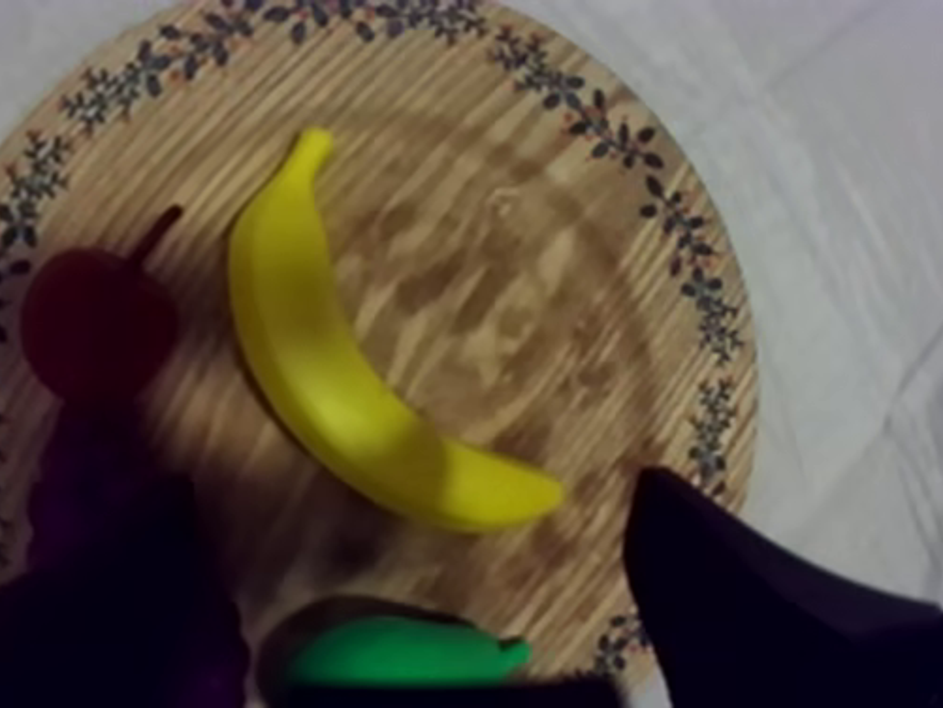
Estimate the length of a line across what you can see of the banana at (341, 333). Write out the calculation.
True size ≈ 13.2 cm
Edges: (252, 200), (475, 534)
Apparent size = √((475 − 252)² + (534 − 200)²) = 402 px
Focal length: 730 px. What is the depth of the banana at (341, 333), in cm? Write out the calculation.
Distance = focal length × true size ÷ apparent size = 730 × 13.2 ÷ 402 = 24.0 cm
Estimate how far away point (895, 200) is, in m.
0.31
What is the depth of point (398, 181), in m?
0.25
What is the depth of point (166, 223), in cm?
21.8
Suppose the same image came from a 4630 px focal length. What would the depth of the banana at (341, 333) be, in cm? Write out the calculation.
Distance = focal length × true size ÷ apparent size = 4630 × 13.2 ÷ 402 = 152.0 cm
